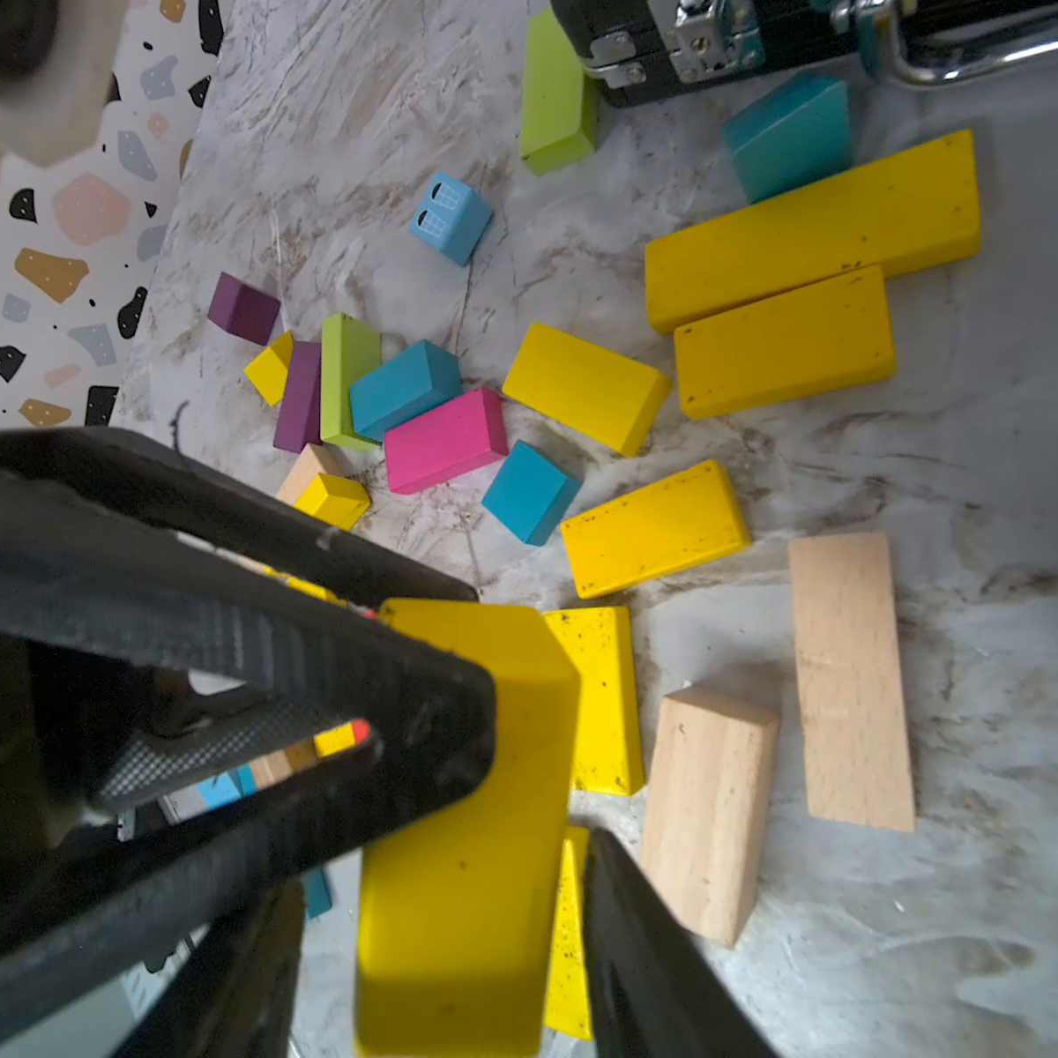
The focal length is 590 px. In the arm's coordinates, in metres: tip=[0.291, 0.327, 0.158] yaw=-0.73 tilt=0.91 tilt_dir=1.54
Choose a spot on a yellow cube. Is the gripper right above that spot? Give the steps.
Yellow cube: at (593, 633)
Where the gripper would land: (446, 864)
Offset right in the picture ≈ -0.031 m (measured in the arm's xy plane; from this camera angle, the point appears right of the landing spot)
Offset up in the picture ≈ 0.036 m
Picture right, in the arm's axes = (cos(yaw), sin(yaw)) = (cos(-0.73), sin(-0.73)) = (0.745, -0.667)
Picture up, in the arm's axes = (-sin(yaw), cos(yaw)) = (0.667, 0.745)
Move = offset right × picture right + offset up × picture up = -0.031 × (0.745, -0.667) + 0.036 × (0.667, 0.745) = (0.001, 0.047) m
Goal = tip + move = (0.291, 0.327) + (0.001, 0.047) = (0.292, 0.374) m
Length of the move = √(0.001² + 0.047²) = 0.047 m
Lined up (within 0.02 m)? 0.047 ≥ 0.02, so no
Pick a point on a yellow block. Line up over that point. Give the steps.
Yellow block: at (893, 214)
Where the gripper would land: (446, 864)
Offset right in the picture ≈ 0.067 m
Offset up in the picture ≈ 0.146 m
Picture right, in the arm's axes = (cos(yaw), sin(yaw)) = (cos(-0.73), sin(-0.73)) = (0.745, -0.667)
Picture up, in the arm's axes = (-sin(yaw), cos(yaw)) = (0.667, 0.745)
Move = offset right × picture right + offset up × picture up = 0.067 × (0.745, -0.667) + 0.146 × (0.667, 0.745) = (0.147, 0.064) m
Goal = tip + move = (0.291, 0.327) + (0.147, 0.064) = (0.438, 0.391) m
Length of the move = √(0.147² + 0.064²) = 0.160 m
Lined up already (within 0.02 m)? 0.160 ≥ 0.02, so no
